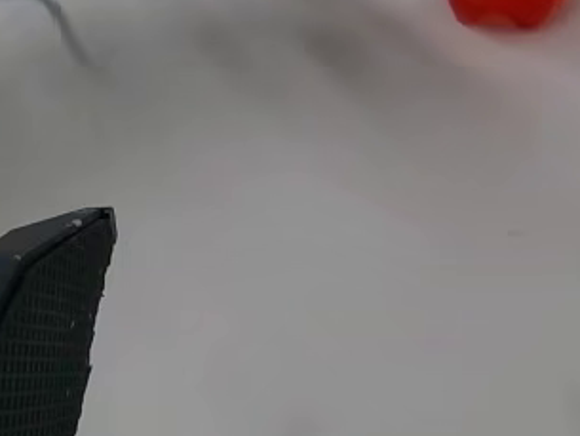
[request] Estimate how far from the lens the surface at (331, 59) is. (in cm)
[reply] Depth: 30.4 cm.
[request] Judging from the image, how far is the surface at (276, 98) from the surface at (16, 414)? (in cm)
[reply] approx 23.3 cm
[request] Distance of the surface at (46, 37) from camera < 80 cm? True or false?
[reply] true
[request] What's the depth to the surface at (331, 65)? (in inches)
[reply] The depth is 11.9 in.
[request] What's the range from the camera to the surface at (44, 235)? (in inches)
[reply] The surface at (44, 235) sits about 3.5 in away.
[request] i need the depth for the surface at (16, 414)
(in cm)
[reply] 7.2 cm or so.
